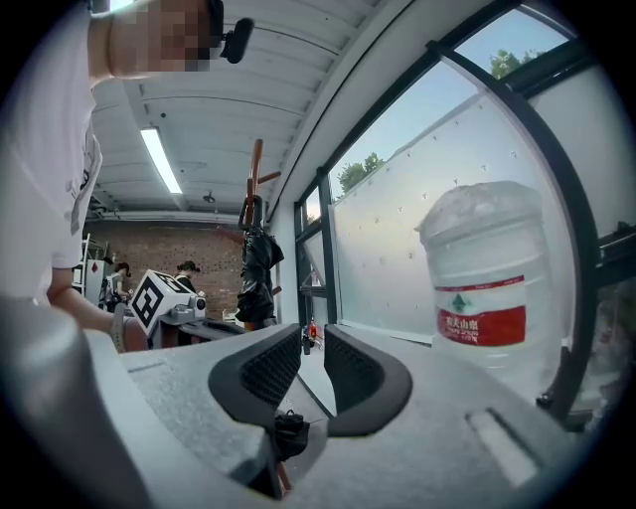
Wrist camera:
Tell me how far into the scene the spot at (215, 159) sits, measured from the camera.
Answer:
162.4 centimetres
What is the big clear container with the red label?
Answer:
It is a large plastic water bottle, the kind used on a water dispenser.
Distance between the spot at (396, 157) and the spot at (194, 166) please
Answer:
248.0 centimetres
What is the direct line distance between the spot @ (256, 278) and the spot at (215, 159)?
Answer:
222.9 centimetres
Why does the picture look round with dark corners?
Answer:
It looks like it was taken through a very wide fisheye lens, which curves the view and leaves the corners black.
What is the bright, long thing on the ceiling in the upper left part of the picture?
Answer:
A ceiling light.
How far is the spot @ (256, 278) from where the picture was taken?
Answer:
32.2 centimetres
